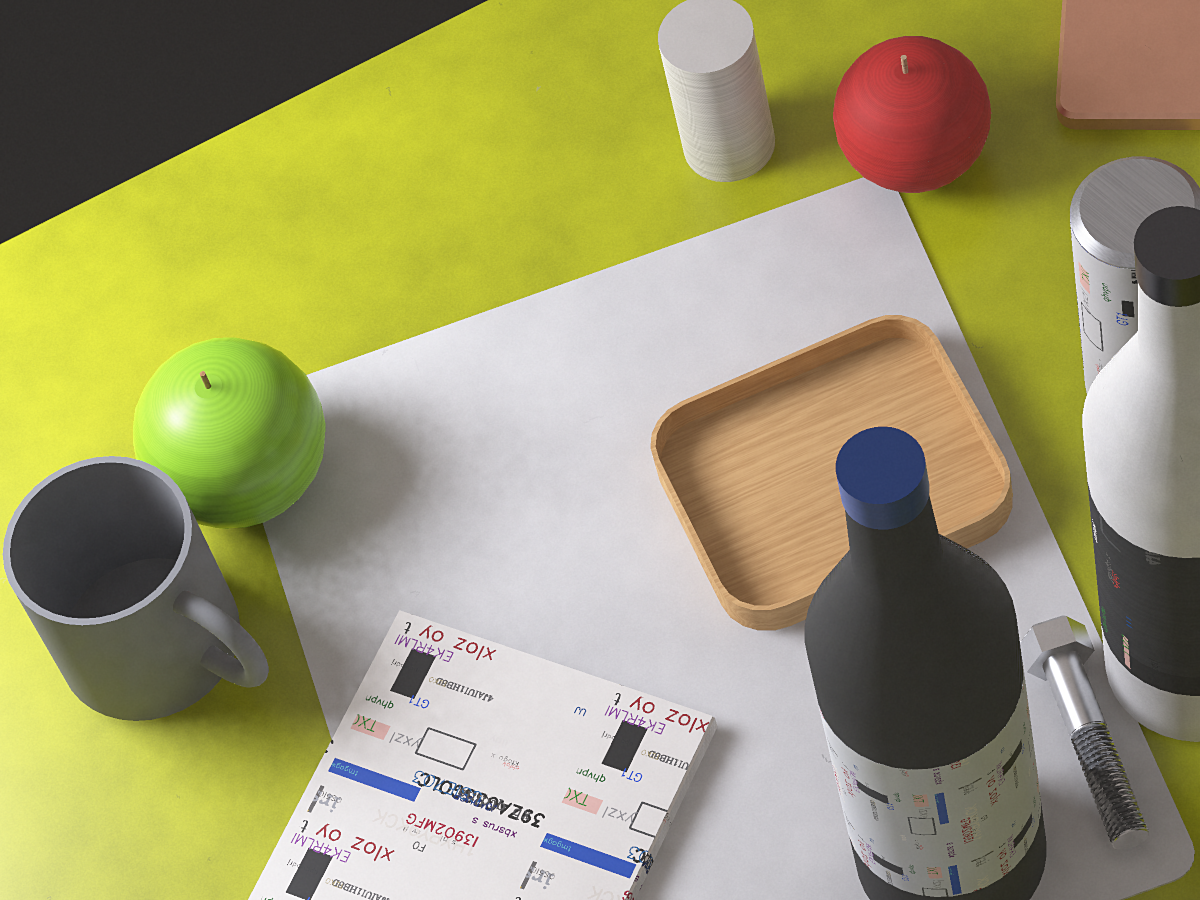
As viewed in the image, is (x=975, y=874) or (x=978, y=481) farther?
(x=978, y=481)

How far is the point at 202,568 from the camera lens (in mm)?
1609

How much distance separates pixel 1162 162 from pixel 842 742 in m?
0.288

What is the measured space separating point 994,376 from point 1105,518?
22.7 centimetres

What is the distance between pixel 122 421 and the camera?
1730mm

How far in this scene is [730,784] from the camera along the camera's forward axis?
5.220 feet

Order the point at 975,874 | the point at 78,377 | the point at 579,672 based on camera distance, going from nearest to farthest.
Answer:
the point at 975,874 → the point at 579,672 → the point at 78,377

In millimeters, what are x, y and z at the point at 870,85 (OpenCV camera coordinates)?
(116, -156, 1685)

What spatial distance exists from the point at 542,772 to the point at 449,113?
0.346 m

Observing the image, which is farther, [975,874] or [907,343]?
[907,343]

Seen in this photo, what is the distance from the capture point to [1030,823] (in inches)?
59.06

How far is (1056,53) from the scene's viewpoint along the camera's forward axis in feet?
5.756

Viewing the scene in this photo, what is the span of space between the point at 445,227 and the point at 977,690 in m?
0.463

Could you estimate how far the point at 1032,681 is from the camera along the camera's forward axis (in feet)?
5.229

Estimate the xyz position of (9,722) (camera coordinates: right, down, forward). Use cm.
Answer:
(-24.9, 11.5, 166.0)

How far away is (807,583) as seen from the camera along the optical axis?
5.347ft

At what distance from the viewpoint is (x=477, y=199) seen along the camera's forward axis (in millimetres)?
1762
